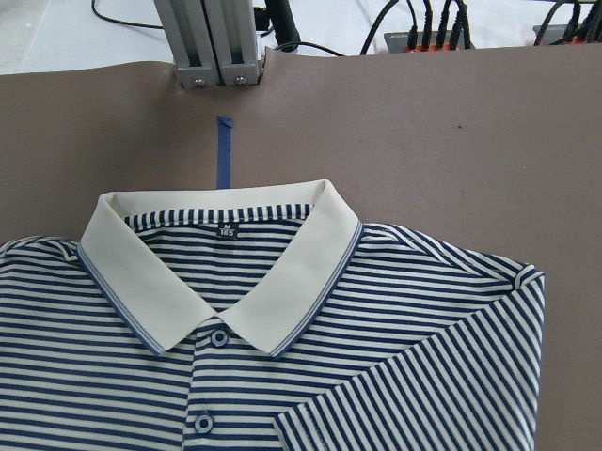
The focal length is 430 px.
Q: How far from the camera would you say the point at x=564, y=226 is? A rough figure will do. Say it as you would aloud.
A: twelve inches
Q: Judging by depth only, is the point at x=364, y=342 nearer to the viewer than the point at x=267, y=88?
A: yes
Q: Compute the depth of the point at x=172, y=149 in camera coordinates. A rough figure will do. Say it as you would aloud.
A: thirteen inches
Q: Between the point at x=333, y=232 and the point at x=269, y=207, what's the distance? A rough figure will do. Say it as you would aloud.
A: two inches
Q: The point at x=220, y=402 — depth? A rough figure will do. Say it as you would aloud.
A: ten inches
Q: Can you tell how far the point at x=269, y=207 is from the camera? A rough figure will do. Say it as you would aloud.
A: twelve inches
